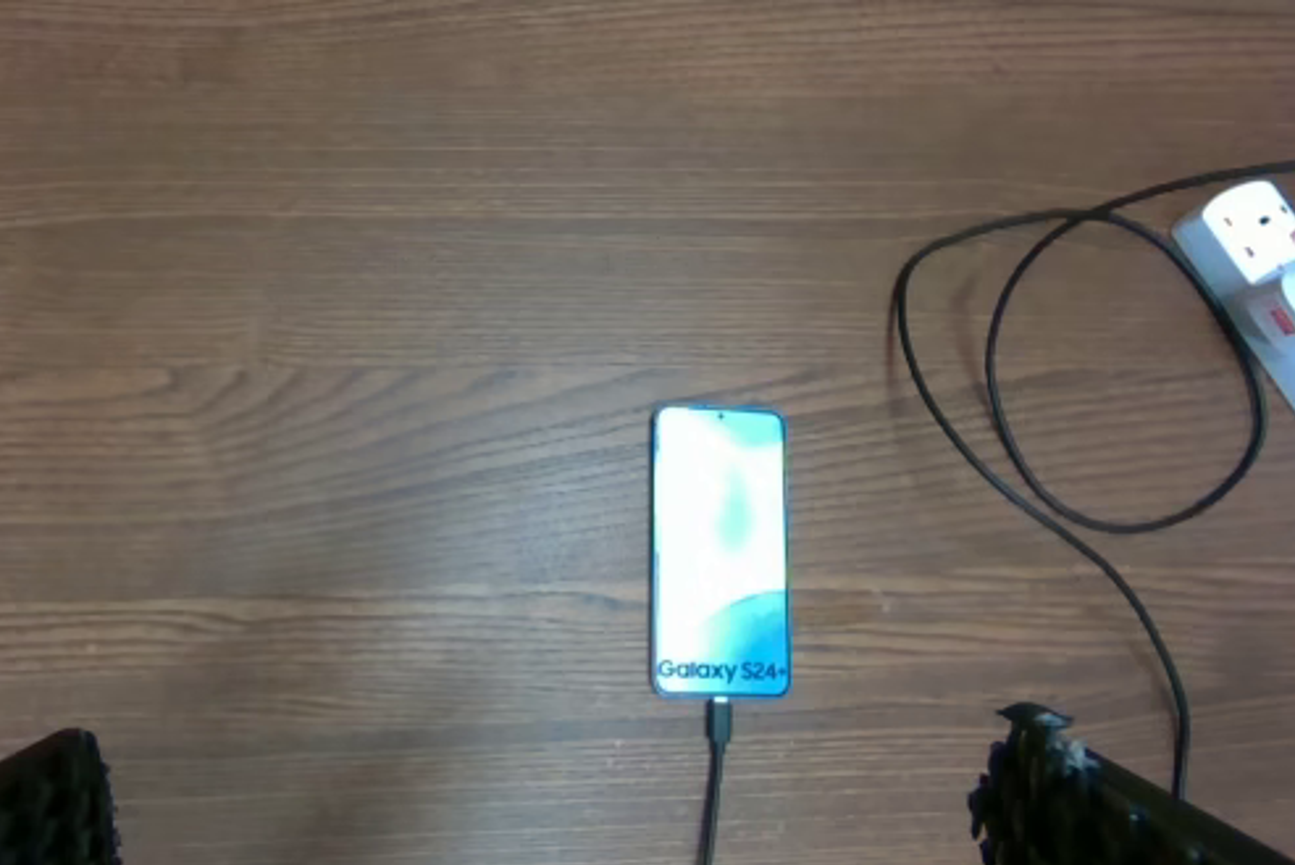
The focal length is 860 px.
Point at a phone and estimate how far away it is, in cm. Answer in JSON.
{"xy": [721, 490], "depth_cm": 46.9}
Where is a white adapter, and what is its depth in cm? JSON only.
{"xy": [1288, 285], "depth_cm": 48.7}
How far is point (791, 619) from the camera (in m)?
0.47
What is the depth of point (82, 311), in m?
0.45
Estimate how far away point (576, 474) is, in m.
0.47
